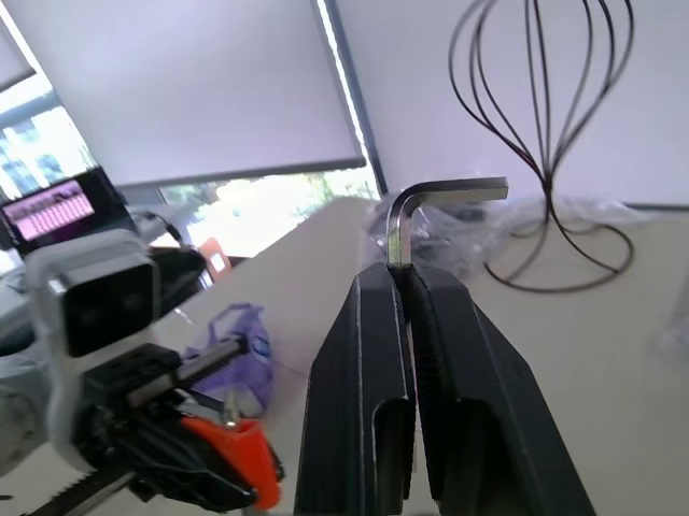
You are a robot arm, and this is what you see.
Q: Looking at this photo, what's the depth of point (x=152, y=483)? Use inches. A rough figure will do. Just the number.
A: 6
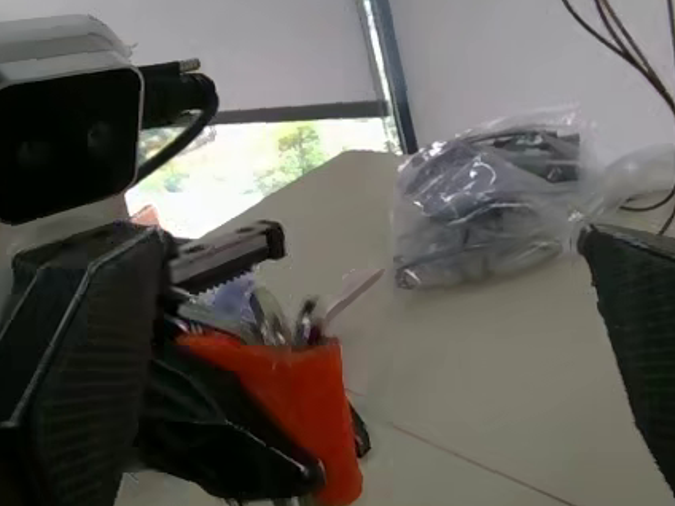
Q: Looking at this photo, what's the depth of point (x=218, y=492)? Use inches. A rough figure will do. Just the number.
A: 4
